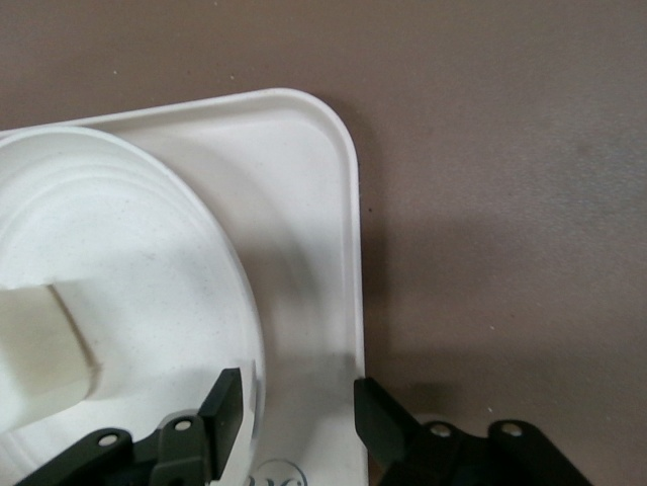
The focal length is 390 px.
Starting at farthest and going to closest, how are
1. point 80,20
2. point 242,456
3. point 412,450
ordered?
point 80,20
point 242,456
point 412,450

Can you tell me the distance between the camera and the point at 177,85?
178mm

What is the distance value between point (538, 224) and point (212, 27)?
15.8 cm

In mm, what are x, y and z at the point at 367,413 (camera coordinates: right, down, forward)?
(14, 56, 130)

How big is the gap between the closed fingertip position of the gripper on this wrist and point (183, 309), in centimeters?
5.9

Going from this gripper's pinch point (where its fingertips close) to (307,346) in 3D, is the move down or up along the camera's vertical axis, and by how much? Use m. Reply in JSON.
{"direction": "up", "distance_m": 0.019}

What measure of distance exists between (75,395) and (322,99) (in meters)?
0.167

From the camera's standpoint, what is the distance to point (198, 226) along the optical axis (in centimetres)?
15.8

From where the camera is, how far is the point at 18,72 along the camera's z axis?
0.204 m

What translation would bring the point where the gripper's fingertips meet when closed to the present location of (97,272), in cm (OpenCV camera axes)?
(-9.2, -4.7, 1.1)

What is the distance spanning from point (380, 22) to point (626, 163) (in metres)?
0.102

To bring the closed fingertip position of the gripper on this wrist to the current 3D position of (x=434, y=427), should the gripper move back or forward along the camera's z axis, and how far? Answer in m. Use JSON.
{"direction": "back", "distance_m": 0.052}

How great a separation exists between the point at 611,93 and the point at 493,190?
0.049 meters

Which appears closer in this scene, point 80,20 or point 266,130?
point 266,130

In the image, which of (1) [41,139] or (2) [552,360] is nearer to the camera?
(2) [552,360]

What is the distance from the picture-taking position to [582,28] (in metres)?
0.133

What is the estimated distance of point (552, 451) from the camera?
9.5 cm

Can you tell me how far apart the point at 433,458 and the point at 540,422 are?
0.063m

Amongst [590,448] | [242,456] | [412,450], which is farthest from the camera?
[242,456]

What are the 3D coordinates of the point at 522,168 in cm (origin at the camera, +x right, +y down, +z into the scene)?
(7.0, -2.7, 14.0)

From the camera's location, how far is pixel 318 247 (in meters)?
0.152

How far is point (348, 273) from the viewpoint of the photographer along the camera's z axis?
15.1cm

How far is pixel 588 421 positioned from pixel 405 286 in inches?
3.09

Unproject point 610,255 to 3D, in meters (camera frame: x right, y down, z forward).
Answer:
(0.097, 0.004, 0.133)

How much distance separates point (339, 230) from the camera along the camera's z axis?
0.495 feet

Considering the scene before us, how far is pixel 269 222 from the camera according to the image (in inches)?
6.16

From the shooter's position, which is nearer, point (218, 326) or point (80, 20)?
point (218, 326)
